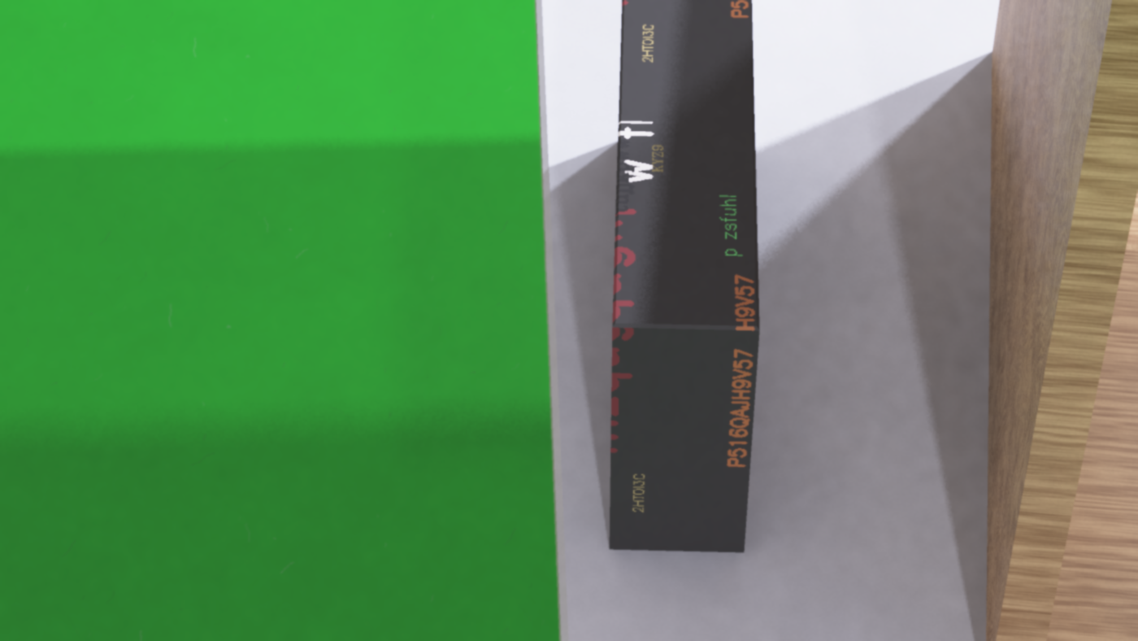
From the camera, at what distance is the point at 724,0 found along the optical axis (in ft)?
2.623

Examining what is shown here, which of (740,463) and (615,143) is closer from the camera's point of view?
(740,463)

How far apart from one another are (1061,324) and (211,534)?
1.019m

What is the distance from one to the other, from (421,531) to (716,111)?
0.860 meters

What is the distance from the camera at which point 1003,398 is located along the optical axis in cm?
76.2

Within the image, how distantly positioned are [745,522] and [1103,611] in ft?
0.328

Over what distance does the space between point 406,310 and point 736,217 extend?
99.3cm

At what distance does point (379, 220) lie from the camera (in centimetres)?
177.5

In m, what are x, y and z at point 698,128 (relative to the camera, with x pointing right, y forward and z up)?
(0.036, 0.762, 0.053)

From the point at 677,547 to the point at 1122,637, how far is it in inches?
4.91

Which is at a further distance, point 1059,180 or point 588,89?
point 588,89

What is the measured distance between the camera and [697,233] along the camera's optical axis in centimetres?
73.4

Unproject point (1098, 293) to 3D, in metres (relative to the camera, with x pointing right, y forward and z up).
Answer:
(0.120, 0.628, 0.006)

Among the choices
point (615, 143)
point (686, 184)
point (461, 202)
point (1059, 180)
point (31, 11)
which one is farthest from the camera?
point (31, 11)

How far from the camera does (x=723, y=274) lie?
723mm

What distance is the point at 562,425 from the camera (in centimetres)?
81.0

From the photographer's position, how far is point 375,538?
5.232 ft

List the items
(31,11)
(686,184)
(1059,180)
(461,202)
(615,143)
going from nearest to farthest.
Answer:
(1059,180) < (686,184) < (615,143) < (461,202) < (31,11)

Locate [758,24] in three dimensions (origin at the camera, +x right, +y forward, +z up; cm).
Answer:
(6.4, 93.4, 10.0)

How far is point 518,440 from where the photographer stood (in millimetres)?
1646

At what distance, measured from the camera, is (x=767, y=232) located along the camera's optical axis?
865 millimetres

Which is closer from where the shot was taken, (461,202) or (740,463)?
(740,463)

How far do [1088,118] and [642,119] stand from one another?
0.630ft
